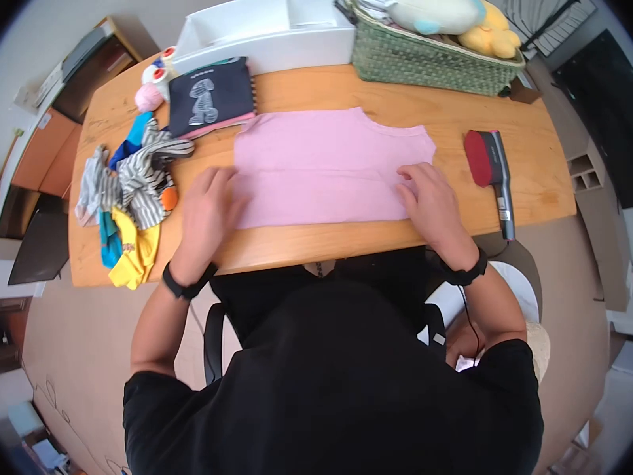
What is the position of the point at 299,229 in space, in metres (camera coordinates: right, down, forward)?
(-0.029, -0.013, 0.424)

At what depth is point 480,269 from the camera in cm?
31.5

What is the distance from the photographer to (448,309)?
76.7 cm

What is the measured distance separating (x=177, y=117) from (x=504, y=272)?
48.90 inches

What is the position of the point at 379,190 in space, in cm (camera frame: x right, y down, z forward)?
(11.3, -8.4, 42.2)

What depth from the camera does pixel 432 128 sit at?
44.3 cm

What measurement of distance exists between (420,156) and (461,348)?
27.16 inches

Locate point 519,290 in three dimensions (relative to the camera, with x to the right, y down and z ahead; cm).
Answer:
(92.3, 23.8, 80.0)

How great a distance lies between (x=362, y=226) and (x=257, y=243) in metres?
0.19

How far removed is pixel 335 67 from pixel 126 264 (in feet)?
2.01

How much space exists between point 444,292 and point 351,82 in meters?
0.77

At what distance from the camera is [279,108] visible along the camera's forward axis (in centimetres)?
44.6

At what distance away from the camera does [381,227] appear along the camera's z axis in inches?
17.09

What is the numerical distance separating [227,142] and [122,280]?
0.36m

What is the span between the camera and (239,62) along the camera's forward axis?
0.36 meters

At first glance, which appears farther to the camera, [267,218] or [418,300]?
[418,300]

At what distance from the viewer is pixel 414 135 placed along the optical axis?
42.3cm

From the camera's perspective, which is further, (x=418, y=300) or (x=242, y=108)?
(x=418, y=300)

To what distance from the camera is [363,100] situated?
0.45 meters

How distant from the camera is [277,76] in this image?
1.437 feet
